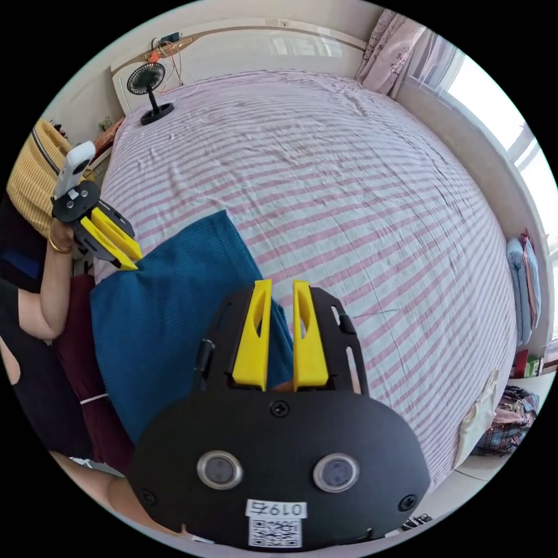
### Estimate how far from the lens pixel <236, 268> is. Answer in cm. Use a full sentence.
The camera depth at pixel <236, 268> is 24.5 cm.

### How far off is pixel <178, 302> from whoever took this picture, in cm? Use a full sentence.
Pixel <178, 302> lies at roughly 22.6 cm from the camera.

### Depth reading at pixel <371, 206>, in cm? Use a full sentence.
Along the camera's viewing axis, pixel <371, 206> is 31.8 cm out.

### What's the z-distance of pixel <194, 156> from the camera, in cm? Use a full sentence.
The camera sees pixel <194, 156> at a depth of 32.4 cm.

